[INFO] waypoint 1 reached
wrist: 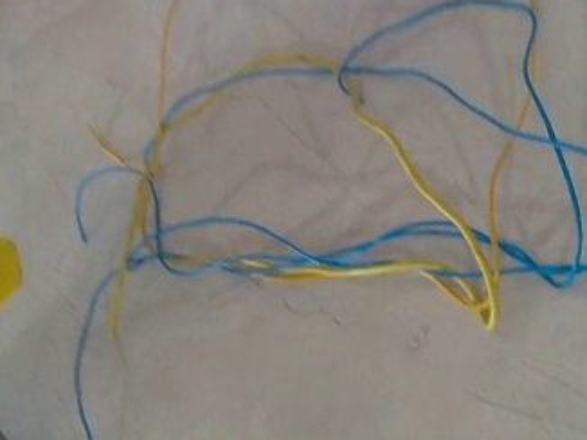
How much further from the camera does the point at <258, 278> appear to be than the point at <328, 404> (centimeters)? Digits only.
4.5
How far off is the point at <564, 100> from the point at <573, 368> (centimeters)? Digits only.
10.5
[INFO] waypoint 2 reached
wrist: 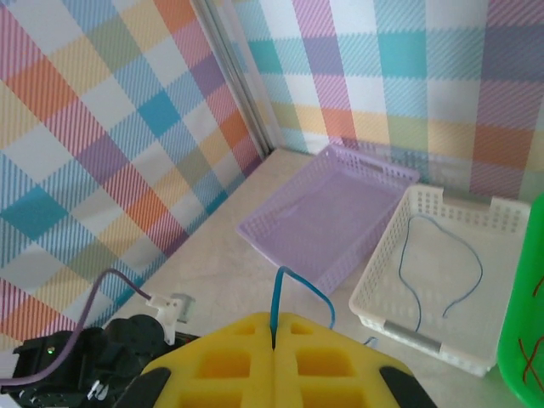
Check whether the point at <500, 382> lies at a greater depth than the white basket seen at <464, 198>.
Nope.
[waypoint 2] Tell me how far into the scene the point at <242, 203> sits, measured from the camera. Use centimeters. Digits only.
94.0
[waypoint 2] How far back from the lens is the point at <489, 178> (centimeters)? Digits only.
67.2
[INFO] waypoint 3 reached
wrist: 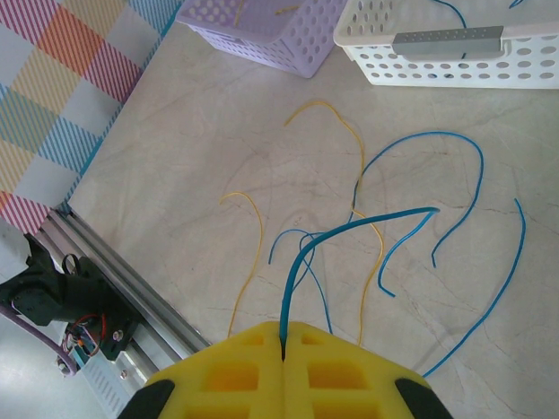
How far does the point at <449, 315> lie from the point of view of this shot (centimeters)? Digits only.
27.4
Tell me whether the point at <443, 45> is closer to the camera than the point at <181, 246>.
Yep.
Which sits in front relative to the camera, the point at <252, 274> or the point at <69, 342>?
point at <252, 274>
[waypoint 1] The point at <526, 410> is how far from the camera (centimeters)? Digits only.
24.3
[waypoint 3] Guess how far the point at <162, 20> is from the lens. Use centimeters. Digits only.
76.2
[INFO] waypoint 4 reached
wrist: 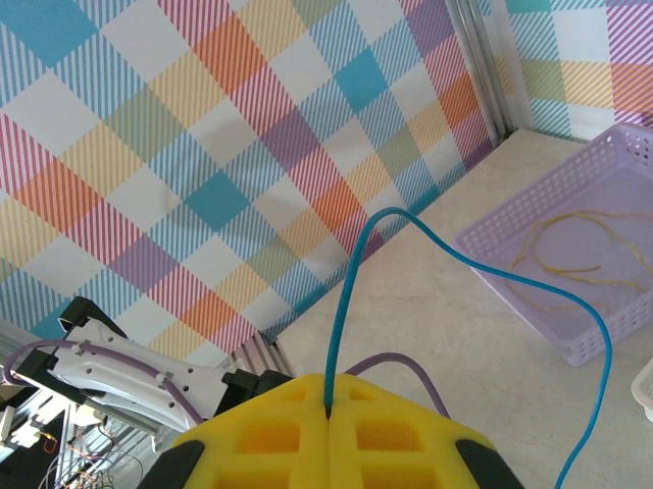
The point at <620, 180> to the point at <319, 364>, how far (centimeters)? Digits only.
60.6
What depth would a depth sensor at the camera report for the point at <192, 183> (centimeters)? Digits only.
69.5
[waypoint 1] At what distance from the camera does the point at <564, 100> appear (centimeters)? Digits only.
27.5
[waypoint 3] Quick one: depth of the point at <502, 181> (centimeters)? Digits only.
28.8
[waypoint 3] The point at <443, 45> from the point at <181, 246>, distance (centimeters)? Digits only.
36.9
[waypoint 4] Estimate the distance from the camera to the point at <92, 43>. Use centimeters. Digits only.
55.7
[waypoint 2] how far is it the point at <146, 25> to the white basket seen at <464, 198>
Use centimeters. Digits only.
75.2
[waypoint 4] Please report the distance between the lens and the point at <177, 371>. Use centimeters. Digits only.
39.3
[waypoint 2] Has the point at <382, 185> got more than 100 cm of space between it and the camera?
Nope.
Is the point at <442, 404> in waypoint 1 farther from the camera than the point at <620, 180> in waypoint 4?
Nope.
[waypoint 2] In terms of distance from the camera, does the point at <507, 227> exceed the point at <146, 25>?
Nope.
